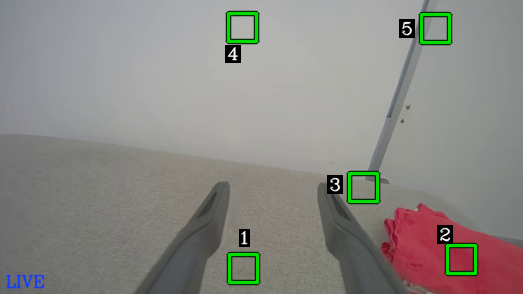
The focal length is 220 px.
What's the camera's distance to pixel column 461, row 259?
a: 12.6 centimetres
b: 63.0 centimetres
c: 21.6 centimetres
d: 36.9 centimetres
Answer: c
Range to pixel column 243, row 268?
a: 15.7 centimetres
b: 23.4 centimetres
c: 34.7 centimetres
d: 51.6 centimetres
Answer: b
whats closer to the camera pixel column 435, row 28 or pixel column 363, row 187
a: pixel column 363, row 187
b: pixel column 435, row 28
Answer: a
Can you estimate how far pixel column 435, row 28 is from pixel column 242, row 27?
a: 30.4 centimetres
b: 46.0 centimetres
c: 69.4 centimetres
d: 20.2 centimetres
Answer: b
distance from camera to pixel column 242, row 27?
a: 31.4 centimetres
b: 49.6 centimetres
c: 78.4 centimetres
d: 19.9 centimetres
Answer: b
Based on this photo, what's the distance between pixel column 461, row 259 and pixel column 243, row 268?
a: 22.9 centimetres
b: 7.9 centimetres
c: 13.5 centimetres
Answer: a
